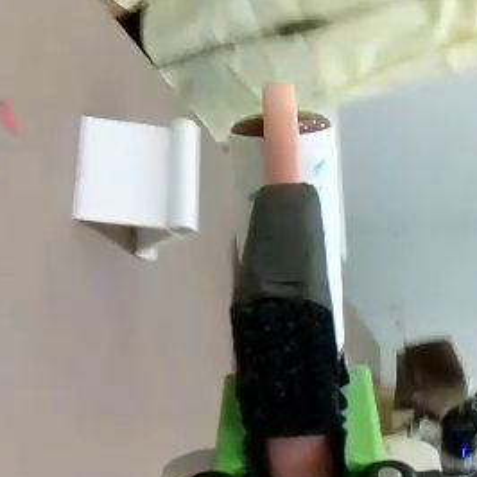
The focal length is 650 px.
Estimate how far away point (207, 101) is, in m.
0.95
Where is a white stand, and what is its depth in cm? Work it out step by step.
Position in the image: (138, 169)
Edge pixels: (76, 187), (198, 189)
Size in the image = sqrt((198 - 76)^2 + (189 - 187)^2) = 122 px
True size: about 11.3 cm
Depth = focal length * true size / size in the image = 650 * 11.3 / 122 = 60.2 cm
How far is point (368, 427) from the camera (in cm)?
13.1
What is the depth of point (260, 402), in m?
0.12
